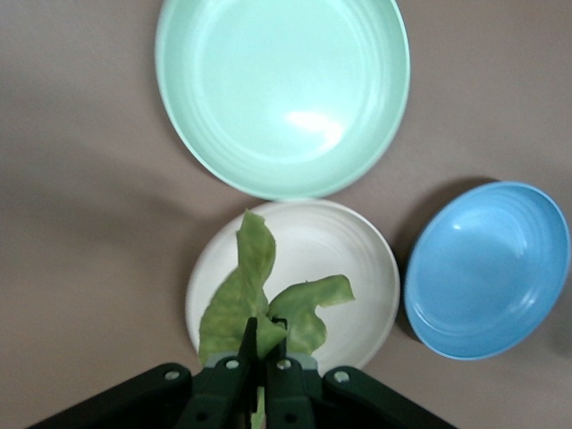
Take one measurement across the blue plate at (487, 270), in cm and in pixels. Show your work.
Real size ~ 19.3 cm
Opposite edges: (419, 338), (554, 203)
Size in the image = sqrt((554 - 419)**2 + (338 - 203)**2) = 191 px
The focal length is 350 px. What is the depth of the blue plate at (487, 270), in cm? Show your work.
Distance = focal length * real size / size in the image = 350 * 19.3 / 191 = 35.4 cm
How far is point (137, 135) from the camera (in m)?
0.273
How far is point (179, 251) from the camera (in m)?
0.303
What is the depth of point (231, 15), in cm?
26.3
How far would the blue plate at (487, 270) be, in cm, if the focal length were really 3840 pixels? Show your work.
Distance = focal length * real size / size in the image = 3840 * 19.3 / 191 = 388.0 cm
